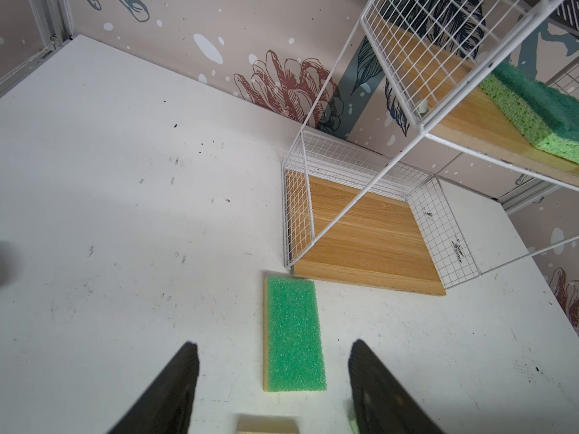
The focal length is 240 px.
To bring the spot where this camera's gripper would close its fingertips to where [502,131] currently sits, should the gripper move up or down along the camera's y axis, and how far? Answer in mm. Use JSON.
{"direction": "up", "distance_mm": 117}

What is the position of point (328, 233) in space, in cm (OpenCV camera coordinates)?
(6.2, 2.4, 40.3)

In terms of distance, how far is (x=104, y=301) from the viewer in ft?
0.797

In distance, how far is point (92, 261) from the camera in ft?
0.837

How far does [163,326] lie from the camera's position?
255 mm

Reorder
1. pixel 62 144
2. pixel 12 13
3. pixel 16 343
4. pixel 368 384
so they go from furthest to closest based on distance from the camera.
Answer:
pixel 12 13
pixel 62 144
pixel 16 343
pixel 368 384

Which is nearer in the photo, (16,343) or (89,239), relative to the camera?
(16,343)

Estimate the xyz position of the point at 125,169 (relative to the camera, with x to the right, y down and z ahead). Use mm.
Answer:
(-231, -62, 325)

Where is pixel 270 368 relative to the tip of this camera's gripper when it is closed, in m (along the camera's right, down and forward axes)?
(-0.014, 0.102, 0.168)

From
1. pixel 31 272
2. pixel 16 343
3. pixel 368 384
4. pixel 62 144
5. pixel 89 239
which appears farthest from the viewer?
pixel 62 144

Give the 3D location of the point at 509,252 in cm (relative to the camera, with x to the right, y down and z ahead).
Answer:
(54.1, 8.2, 64.8)

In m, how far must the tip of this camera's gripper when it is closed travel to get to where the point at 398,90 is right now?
0.209

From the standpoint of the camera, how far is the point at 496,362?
0.434 metres

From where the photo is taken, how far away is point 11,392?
0.612 feet

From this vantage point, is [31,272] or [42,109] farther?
[42,109]

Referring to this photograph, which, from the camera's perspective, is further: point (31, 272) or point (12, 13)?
point (12, 13)

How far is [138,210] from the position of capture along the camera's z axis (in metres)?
0.305

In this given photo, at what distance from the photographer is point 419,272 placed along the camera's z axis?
0.446 meters

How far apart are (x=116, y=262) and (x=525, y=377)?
65.2 cm

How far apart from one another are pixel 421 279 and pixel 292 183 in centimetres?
27.1

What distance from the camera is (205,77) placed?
20.30 inches

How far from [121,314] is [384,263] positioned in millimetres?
377

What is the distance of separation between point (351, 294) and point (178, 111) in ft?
1.350

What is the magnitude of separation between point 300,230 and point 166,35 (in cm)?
44.3

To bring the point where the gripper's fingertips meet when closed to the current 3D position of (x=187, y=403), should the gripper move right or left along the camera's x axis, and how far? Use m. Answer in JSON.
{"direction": "left", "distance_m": 0.027}

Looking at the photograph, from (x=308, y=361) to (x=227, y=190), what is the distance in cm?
24.7

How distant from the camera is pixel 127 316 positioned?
245mm
